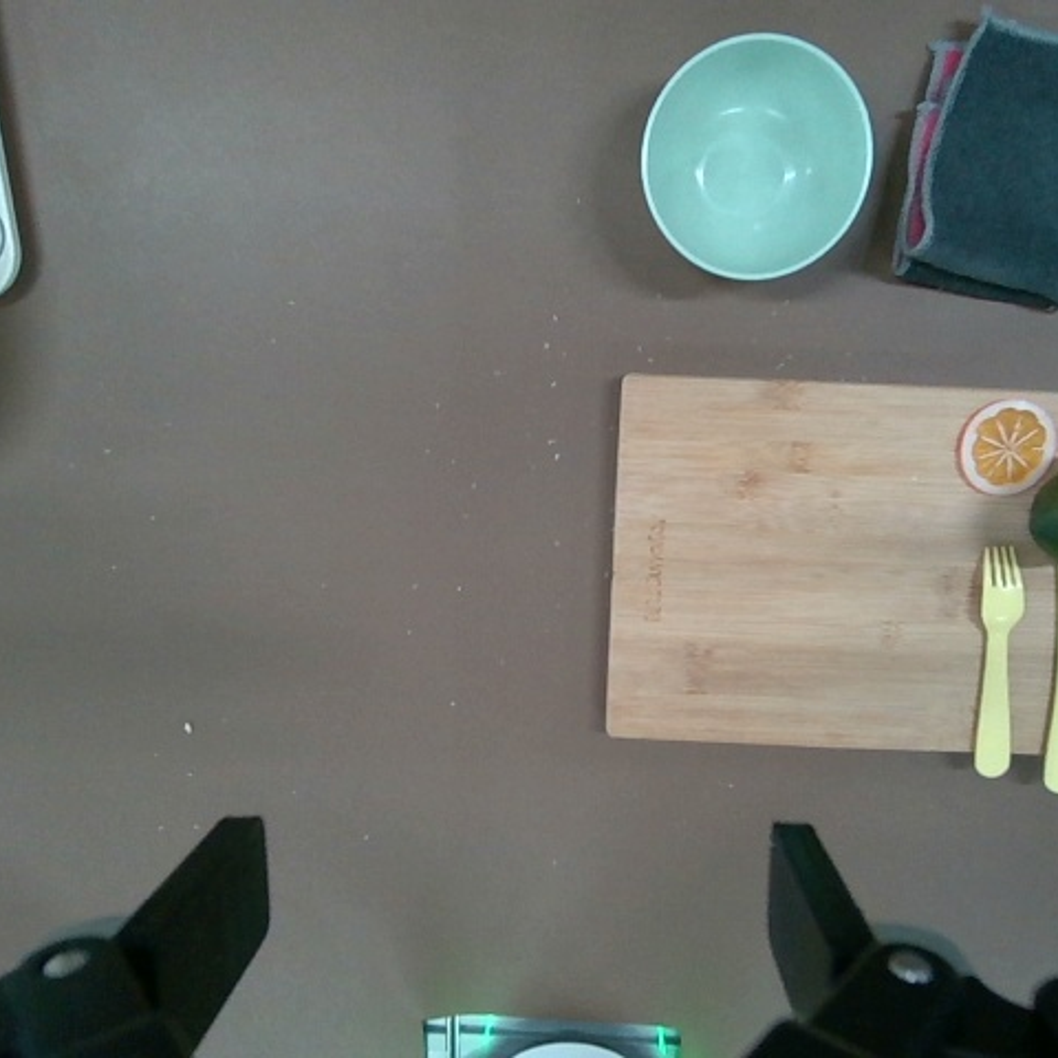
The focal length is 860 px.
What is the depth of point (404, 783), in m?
0.60
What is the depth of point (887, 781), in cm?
58.4
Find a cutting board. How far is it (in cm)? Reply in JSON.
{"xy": [805, 530], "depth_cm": 52.8}
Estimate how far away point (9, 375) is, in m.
0.54
